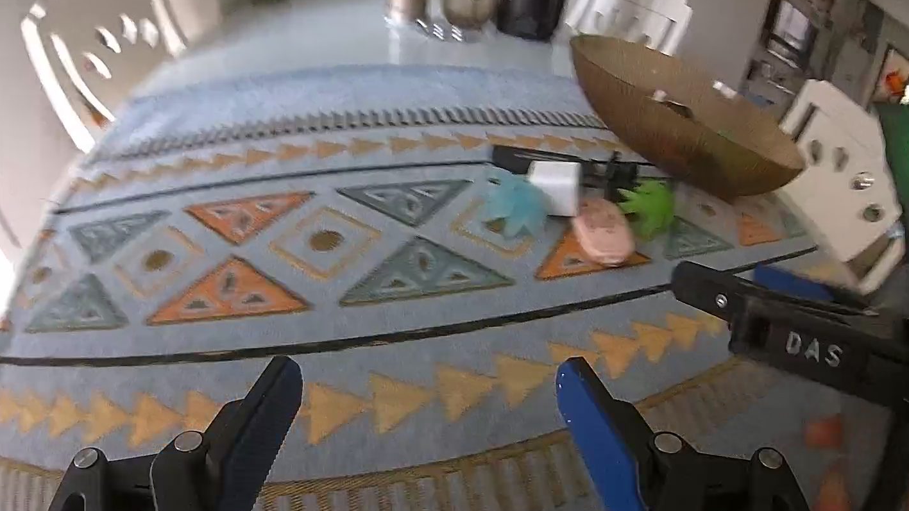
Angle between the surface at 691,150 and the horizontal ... 62 degrees
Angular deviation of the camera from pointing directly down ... 45 degrees
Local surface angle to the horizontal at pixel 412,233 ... 0 degrees
